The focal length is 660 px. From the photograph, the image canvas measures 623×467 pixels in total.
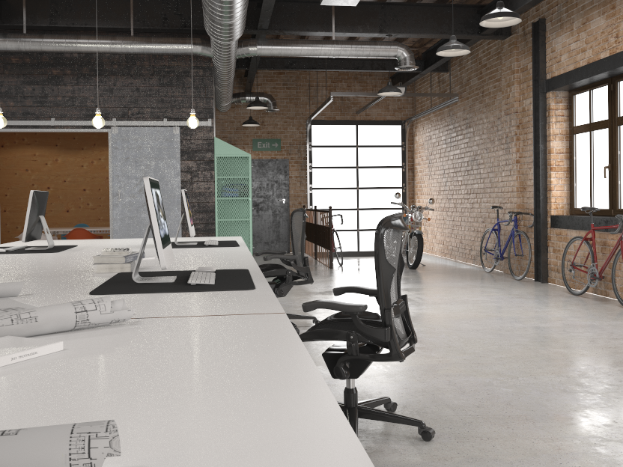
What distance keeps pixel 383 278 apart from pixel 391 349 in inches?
12.4

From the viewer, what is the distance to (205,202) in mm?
9563

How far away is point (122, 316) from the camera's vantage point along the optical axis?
2025 mm

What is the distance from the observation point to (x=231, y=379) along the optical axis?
141 centimetres

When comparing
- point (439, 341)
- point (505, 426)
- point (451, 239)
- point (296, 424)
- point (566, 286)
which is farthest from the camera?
point (451, 239)

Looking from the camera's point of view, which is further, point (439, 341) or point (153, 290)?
point (439, 341)

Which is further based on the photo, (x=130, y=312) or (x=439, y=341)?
(x=439, y=341)

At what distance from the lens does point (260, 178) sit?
1462 cm

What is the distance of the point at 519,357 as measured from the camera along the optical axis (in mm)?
4799

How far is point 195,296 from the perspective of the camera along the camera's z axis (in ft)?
8.66

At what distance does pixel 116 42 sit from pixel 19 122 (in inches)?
71.8

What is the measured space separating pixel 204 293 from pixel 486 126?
900cm

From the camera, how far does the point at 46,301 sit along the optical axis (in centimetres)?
257

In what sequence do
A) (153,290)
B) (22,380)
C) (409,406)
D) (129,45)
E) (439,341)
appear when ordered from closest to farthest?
1. (22,380)
2. (153,290)
3. (409,406)
4. (439,341)
5. (129,45)

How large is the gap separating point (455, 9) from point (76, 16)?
17.7 ft

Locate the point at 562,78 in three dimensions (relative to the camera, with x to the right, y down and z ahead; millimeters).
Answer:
(3201, -1980, 8364)

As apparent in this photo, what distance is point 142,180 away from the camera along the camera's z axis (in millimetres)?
9404

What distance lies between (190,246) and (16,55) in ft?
17.6

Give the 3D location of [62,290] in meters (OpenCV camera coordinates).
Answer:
(-1.07, 0.25, 2.88)

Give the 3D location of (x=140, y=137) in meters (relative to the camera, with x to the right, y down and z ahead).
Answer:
(-2.42, -1.37, 9.37)

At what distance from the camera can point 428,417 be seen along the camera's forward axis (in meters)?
3.51

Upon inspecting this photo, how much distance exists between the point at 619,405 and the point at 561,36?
605 cm

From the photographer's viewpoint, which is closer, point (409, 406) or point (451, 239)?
point (409, 406)
